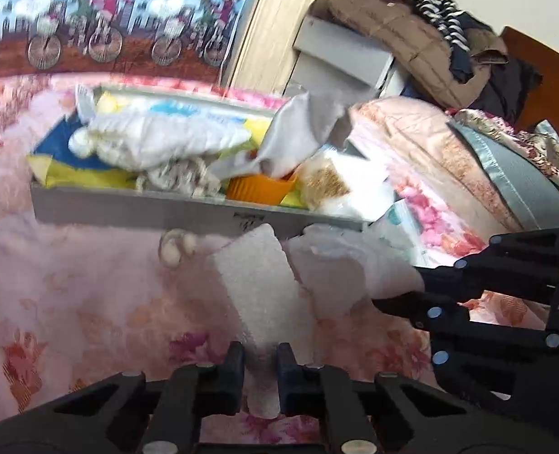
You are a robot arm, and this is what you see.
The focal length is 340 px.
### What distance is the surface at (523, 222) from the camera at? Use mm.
575 mm

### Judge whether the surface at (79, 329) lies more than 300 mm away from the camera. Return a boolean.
False

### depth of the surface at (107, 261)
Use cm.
19.7 cm

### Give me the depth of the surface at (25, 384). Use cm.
11.5 cm

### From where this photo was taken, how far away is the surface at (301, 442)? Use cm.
14.3 cm

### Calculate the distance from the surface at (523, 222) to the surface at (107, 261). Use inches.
28.6 in

